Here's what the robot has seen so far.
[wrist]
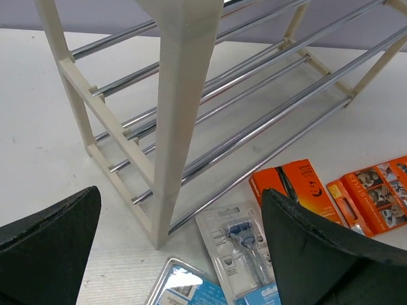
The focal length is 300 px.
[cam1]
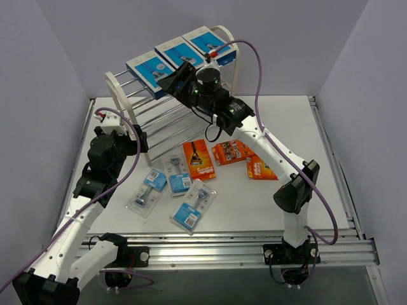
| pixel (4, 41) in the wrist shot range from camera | 53.8 cm |
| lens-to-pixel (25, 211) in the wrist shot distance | 39.8 cm |
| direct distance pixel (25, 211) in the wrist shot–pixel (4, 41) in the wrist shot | 33.9 cm |
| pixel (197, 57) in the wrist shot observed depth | 11.5 cm |
